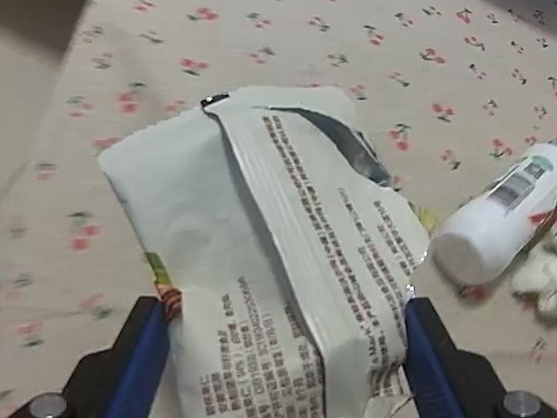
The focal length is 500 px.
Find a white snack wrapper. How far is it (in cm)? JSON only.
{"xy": [279, 259], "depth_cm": 11.2}
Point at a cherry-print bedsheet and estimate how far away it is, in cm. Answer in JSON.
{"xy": [303, 40], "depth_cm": 29.4}
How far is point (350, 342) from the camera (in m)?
0.102
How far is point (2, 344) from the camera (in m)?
0.185
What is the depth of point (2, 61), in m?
0.620
